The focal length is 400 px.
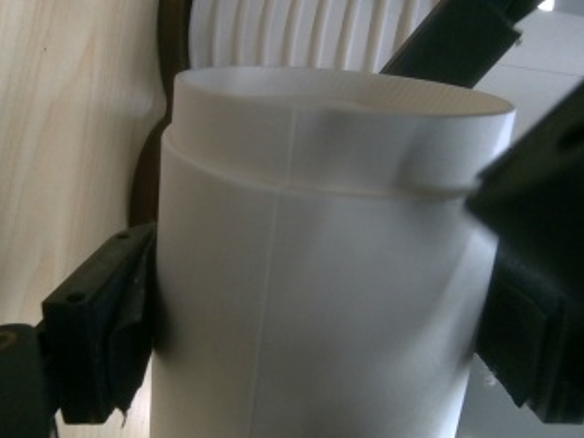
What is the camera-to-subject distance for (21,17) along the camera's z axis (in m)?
0.120

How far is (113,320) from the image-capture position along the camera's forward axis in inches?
2.67

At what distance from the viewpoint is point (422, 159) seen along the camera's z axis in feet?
0.165

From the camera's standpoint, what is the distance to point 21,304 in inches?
5.69

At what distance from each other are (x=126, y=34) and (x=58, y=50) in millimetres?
48

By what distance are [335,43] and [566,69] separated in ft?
0.366

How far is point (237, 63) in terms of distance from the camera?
213mm

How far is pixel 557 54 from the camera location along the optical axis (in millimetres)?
200

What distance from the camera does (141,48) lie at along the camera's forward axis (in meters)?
0.192

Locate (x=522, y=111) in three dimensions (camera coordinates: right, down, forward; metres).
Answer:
(0.116, -0.054, 0.209)

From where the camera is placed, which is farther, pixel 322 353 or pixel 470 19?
pixel 470 19

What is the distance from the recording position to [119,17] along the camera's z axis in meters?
0.169

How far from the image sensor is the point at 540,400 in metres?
0.072

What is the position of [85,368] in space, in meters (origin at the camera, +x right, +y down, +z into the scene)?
(-0.033, 0.024, 0.063)

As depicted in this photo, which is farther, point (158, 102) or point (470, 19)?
point (158, 102)

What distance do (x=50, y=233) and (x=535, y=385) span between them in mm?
162

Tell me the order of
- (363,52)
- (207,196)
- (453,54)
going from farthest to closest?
(363,52) → (453,54) → (207,196)

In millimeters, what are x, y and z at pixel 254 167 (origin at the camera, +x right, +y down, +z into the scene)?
(-5, -7, 53)

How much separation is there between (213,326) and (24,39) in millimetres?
120

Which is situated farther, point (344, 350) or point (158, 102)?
point (158, 102)

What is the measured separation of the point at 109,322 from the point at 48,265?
112mm

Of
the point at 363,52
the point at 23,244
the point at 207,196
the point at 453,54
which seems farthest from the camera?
the point at 363,52
